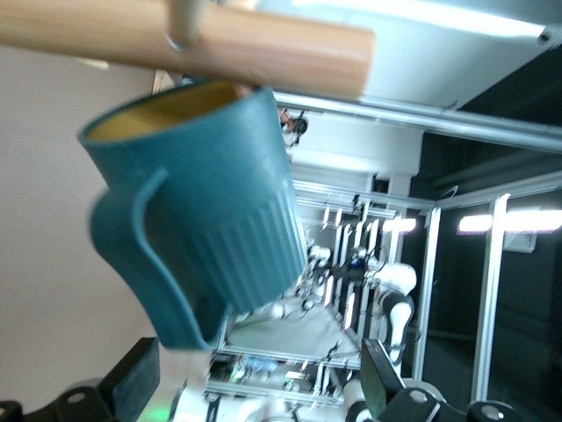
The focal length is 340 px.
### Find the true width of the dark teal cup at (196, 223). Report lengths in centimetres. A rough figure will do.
8 centimetres

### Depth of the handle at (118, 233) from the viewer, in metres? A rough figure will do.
0.11 metres

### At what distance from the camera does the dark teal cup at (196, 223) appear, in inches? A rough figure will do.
5 inches

